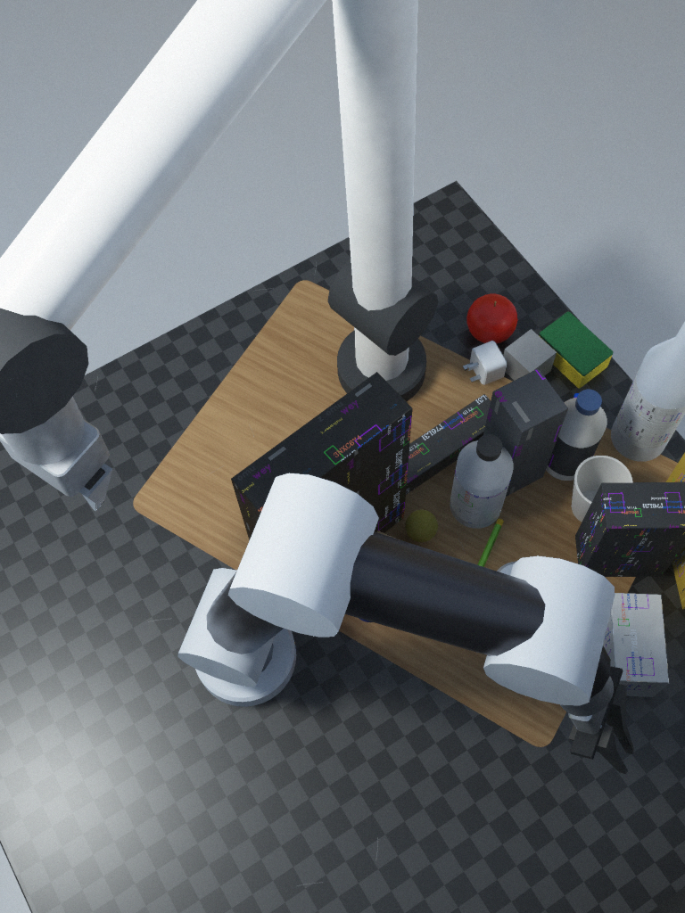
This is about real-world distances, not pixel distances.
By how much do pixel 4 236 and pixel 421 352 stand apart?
135.1 centimetres

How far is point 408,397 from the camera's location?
4.666 feet

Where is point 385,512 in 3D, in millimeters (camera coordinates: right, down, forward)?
(55, 71, 1286)

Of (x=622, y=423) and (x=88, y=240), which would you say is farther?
(x=622, y=423)

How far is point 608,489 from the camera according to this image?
3.881 ft

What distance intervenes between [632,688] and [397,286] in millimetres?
558

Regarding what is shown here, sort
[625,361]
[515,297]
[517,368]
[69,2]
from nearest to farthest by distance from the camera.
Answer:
[517,368] < [515,297] < [625,361] < [69,2]

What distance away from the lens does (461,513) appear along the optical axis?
1.324 m

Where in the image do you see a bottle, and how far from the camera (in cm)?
(481,482), 123.2 cm

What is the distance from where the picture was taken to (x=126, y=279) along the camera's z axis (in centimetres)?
230.5

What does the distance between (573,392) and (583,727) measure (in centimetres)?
57.4

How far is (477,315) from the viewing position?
1428mm

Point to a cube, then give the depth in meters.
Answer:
(528, 356), 1.405 meters

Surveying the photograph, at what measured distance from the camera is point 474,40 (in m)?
2.604

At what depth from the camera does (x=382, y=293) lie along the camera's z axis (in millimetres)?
1219

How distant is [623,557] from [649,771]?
25.6 cm

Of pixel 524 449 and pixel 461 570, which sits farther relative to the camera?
pixel 524 449

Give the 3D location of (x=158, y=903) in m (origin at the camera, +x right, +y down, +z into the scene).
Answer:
(-0.211, 0.512, 1.160)

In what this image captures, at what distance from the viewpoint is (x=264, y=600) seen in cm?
81.3
